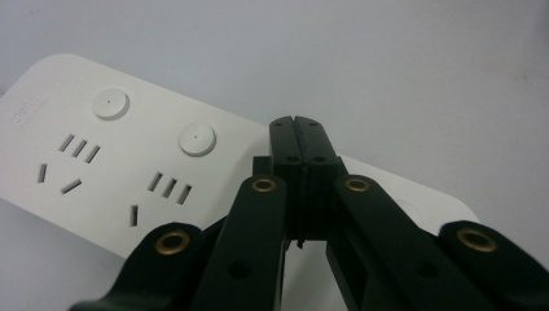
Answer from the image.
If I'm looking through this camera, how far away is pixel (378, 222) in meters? 0.063
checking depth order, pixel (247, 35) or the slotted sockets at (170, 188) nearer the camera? slotted sockets at (170, 188)
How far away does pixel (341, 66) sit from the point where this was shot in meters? 0.170
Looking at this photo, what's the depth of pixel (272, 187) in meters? 0.076
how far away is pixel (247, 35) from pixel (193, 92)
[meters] 0.052
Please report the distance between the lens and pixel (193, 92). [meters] 0.162
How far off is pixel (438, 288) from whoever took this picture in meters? 0.047
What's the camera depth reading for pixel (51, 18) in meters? 0.182
